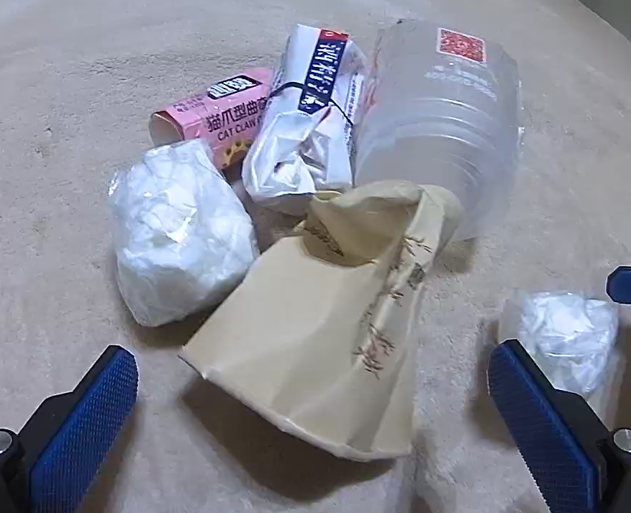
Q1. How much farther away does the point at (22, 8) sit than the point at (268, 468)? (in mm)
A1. Approx. 79 millimeters.

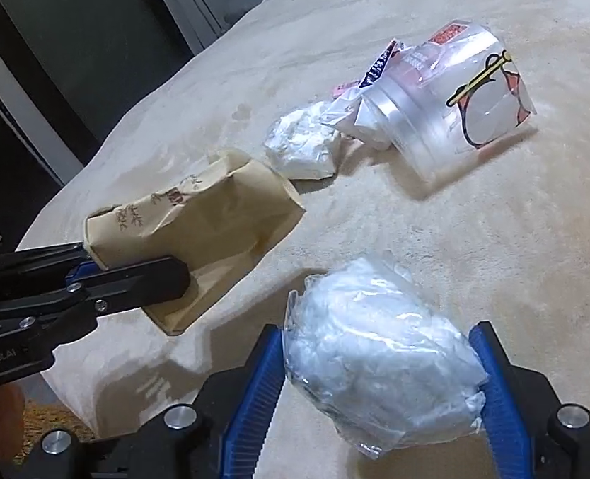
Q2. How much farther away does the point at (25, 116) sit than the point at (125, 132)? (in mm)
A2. Approx. 543 millimeters.

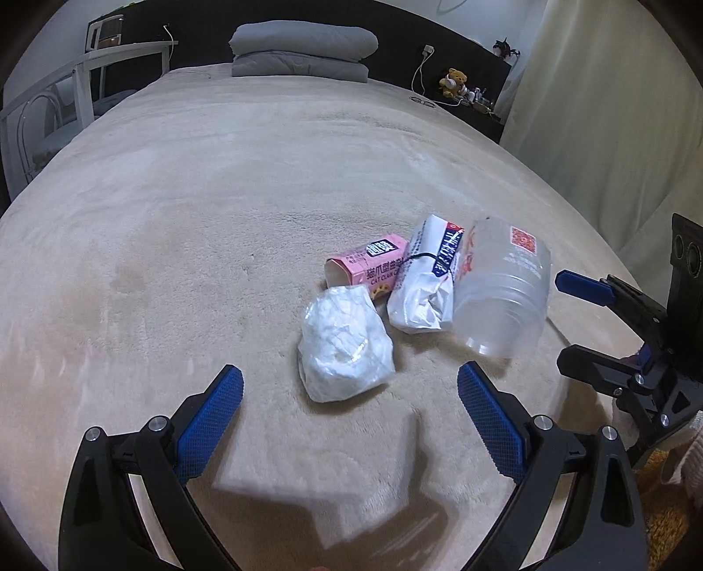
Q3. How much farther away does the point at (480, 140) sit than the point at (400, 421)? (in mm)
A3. Approx. 674 millimeters.

